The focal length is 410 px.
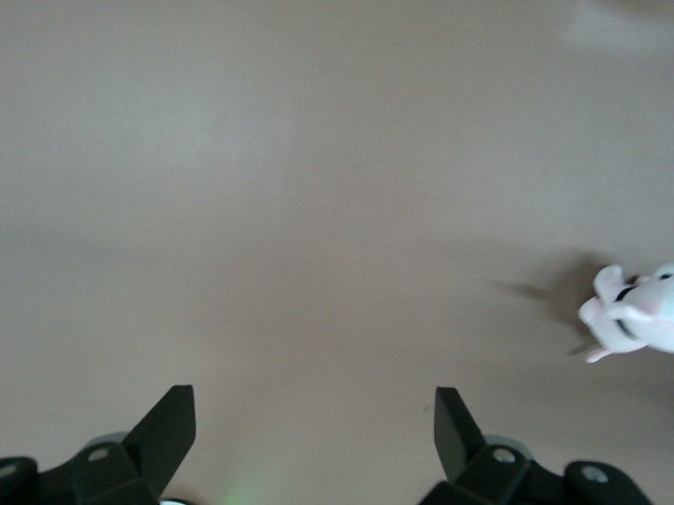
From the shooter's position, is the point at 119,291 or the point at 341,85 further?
the point at 119,291

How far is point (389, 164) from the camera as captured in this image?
589 mm

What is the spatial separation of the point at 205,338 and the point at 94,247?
0.22m

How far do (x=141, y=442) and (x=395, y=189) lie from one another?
0.52 m

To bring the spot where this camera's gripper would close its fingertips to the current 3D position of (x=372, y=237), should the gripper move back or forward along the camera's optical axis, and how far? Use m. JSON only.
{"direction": "forward", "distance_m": 0.444}

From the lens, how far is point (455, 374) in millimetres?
644

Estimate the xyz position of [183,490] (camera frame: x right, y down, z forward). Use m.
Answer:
(-0.268, 0.400, 0.692)

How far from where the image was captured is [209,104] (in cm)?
57.9

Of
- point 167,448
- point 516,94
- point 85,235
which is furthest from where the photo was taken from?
point 85,235

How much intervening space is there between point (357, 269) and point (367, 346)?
0.406 feet

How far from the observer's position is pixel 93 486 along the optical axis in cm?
9.5

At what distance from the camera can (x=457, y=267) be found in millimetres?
614

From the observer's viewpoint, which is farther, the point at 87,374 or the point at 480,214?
the point at 87,374

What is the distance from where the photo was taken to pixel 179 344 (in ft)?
2.11

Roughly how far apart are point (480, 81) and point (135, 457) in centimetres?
60.1

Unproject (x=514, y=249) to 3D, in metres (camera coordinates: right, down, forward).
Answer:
(0.260, -0.011, 0.608)

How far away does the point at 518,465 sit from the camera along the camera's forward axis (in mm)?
100

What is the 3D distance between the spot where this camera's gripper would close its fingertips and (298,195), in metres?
0.46

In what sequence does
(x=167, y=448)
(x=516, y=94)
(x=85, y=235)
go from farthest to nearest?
(x=85, y=235), (x=516, y=94), (x=167, y=448)

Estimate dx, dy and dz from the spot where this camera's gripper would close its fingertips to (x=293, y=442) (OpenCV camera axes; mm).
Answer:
(-67, 244, 507)

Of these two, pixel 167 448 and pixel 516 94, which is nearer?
pixel 167 448

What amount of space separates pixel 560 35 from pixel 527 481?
25.02 inches

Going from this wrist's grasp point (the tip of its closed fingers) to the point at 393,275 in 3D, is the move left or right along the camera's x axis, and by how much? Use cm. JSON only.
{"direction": "right", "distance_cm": 9.0}

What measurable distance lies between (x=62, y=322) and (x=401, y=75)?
641 millimetres

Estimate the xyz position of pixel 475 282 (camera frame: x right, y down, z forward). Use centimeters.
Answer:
(20.5, 3.9, 61.8)

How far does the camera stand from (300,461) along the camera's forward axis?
677mm

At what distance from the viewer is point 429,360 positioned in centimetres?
64.1
